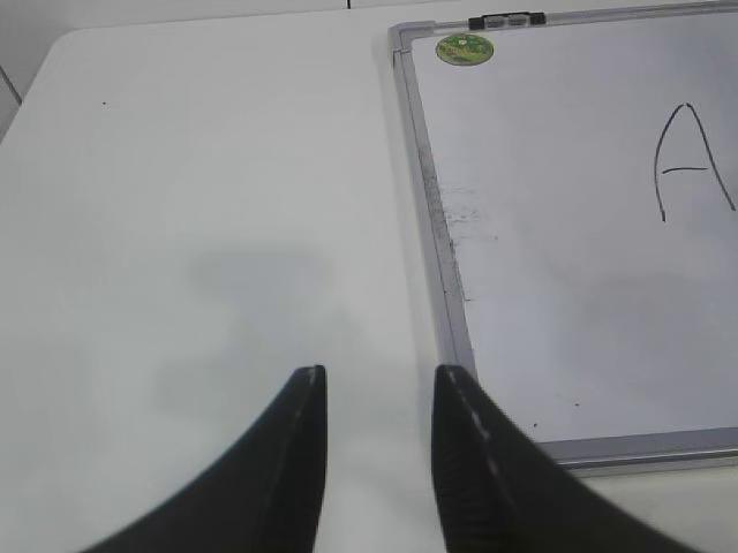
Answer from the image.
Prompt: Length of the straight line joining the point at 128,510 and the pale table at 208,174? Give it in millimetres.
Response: 252

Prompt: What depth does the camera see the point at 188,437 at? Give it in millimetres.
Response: 321

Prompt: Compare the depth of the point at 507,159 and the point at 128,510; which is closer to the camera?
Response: point at 128,510

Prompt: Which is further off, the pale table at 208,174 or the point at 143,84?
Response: point at 143,84

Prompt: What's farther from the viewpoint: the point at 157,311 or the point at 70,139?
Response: point at 70,139

